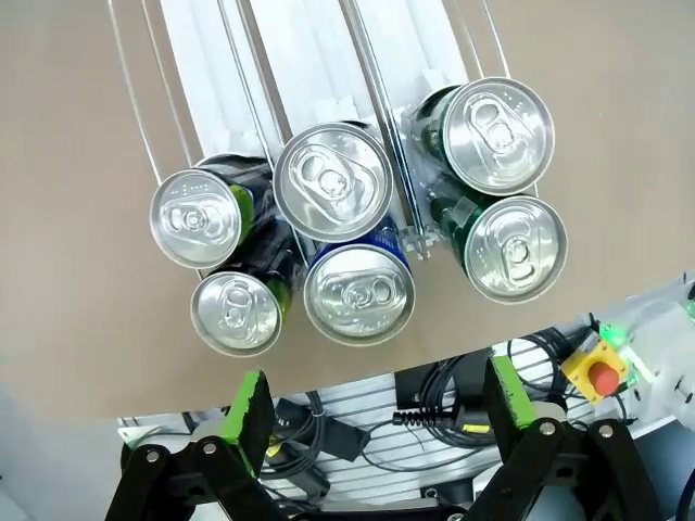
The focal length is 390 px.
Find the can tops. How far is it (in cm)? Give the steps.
Position in the image: (331, 180)
Edge pixels: (307, 131), (360, 235)
Size in pixels = sqrt((360 - 307)^2 + (235 - 131)^2) = 117 px
Actual size ≈ 5.0 cm
Distance = focal length * actual size / size in pixels = 390 * 5.0 / 117 = 16.7 cm
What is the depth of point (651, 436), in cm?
49.2
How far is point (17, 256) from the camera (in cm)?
34.0
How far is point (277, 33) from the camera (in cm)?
26.0
